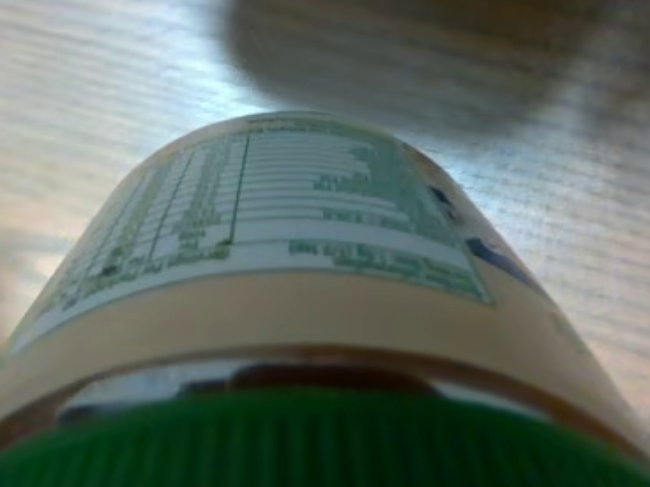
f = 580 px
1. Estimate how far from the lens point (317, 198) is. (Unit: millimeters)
Looks like 74 mm.
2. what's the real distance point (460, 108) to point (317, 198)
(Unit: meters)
Straight line: 0.038 m.
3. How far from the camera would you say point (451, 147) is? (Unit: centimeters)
10.6 cm, roughly.
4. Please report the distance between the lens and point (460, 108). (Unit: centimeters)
That's 9.8 cm.
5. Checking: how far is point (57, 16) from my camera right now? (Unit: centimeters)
That's 10.1 cm.
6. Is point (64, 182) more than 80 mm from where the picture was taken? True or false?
true
